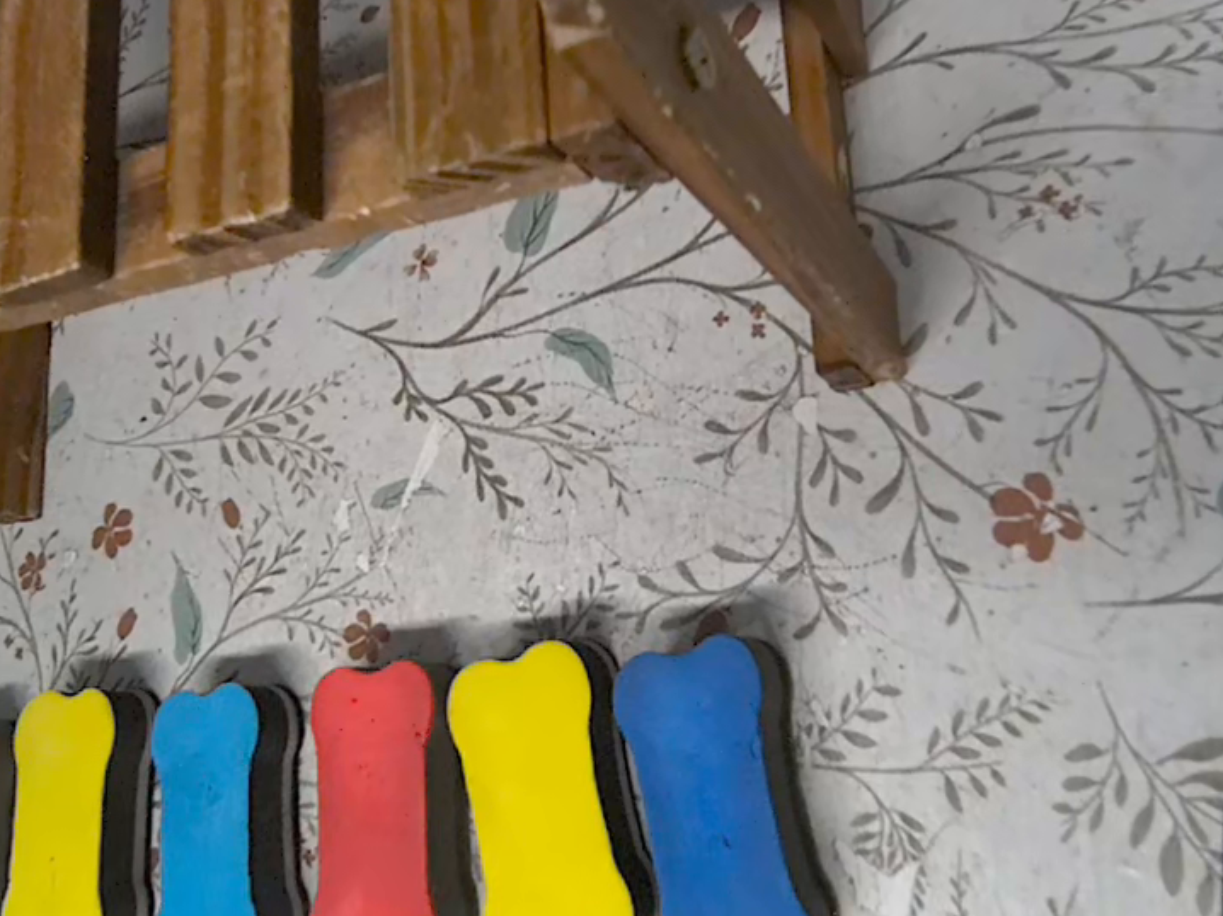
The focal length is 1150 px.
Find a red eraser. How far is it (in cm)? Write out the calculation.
Position in the image: (389, 780)
Opposite edges: (317, 821), (464, 821)
Size in pixels = 464 - 317 = 147 px
Physical size ≈ 3.9 cm
Depth = focal length · physical size / size in pixels = 1150 · 3.9 / 147 = 30.5 cm
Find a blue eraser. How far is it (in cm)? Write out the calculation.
Position in the image: (695, 702)
Opposite edges: (646, 832), (800, 802)
Size in pixels = √((800 - 646)² + (832 - 802)²) = 157 px
Physical size ≈ 3.5 cm
Depth = focal length · physical size / size in pixels = 1150 · 3.5 / 157 = 25.6 cm
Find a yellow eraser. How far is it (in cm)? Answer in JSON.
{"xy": [525, 710], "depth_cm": 28.1}
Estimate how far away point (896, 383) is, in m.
0.28
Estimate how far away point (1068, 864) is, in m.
0.24
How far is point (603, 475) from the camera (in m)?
0.31
